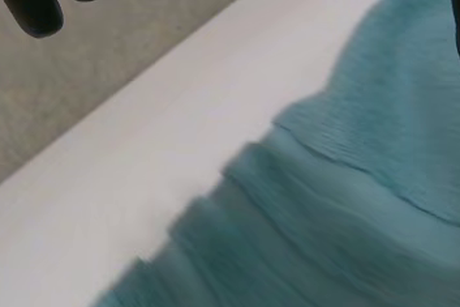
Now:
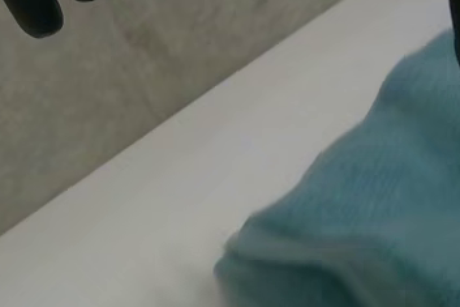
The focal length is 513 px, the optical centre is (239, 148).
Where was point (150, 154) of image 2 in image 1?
[231, 28]
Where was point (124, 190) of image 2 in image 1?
[211, 61]
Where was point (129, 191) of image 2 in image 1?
[217, 62]
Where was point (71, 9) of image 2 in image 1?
out of view
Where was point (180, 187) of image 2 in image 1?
[276, 50]
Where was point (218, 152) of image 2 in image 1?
[311, 14]
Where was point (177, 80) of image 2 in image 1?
out of view
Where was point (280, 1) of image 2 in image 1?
out of view
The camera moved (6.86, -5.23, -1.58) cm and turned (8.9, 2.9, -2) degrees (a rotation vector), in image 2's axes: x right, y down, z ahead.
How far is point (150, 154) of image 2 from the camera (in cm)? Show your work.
Same point in image 1: (231, 28)
Lens distortion: small
Corrected for the turn = (231, 28) rotated by (-8.9, -2.9, 2) degrees = (208, 109)
Shift in x = 208 − 150 = 58 px
Pixels from centre = 208 − 239 = -31 px
Depth = (focal length × move right − pixels from centre × move ahead) / shift = (513 × 6.86 − (-31) × (-1.58)) / 58 = (3519.18 − 48.98) / 58 = 3470.2 / 58 = 59.8 cm
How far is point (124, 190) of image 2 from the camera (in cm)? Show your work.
Same point in image 1: (211, 61)
Lens distortion: small
Corrected for the turn = (211, 61) rotated by (-8.9, -2.9, 2) degrees = (187, 140)
Shift in x = 187 − 124 = 63 px
Pixels from centre = 187 − 239 = -52 px
Depth = (focal length × move right − pixels from centre × move ahead) / shift = (513 × 6.86 − (-52) × (-1.58)) / 63 = (3519.18 − 82.16) / 63 = 3437.02 / 63 = 54.6 cm
